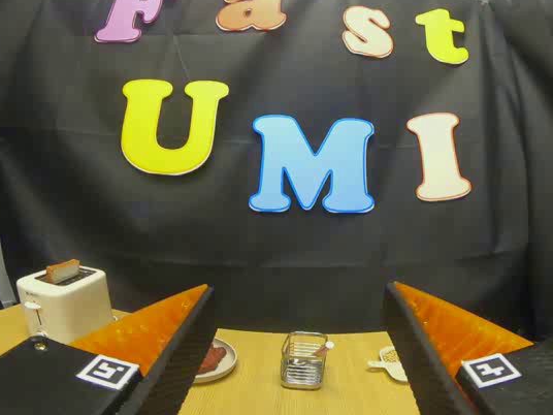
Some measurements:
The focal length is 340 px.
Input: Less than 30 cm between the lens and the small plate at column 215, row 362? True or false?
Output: False.
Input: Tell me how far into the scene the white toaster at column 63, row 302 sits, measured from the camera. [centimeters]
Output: 52.0 cm.
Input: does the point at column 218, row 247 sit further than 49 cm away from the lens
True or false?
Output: True.
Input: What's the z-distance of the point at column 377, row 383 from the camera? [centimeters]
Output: 48.7 cm.
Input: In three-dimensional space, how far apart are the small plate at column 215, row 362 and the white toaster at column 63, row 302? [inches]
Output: 12.0 in.
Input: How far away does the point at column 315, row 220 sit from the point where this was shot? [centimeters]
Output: 82.1 cm.
